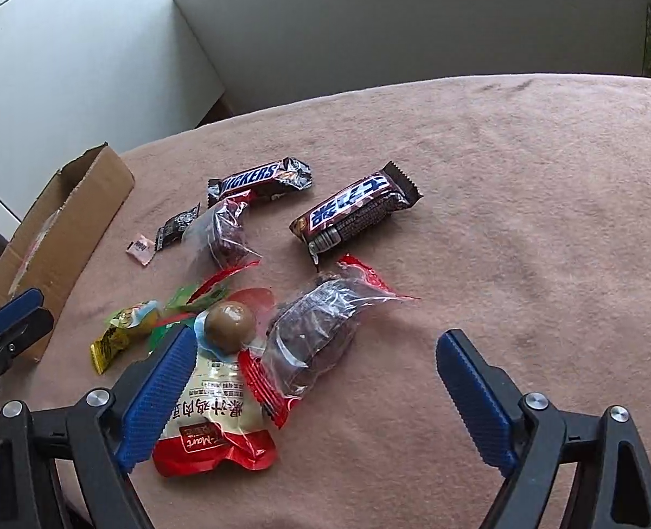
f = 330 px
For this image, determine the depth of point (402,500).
10.9 cm

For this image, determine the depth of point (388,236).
18.9 cm

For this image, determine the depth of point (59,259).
25.9 cm

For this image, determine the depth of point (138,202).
32.1 cm

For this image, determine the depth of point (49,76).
35.4 cm

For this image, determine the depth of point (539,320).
13.0 cm

